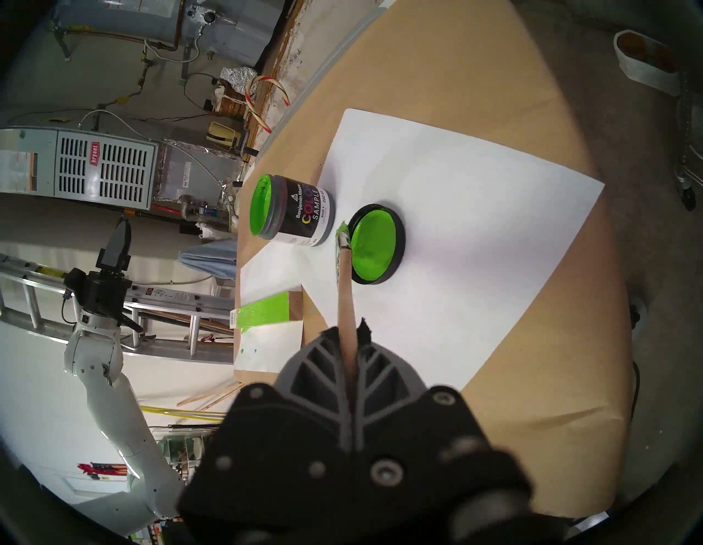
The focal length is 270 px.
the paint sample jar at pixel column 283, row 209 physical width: 6.8 centimeters
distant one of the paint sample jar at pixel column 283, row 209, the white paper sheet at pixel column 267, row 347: the white paper sheet
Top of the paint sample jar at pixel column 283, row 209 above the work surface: 7.6 centimeters
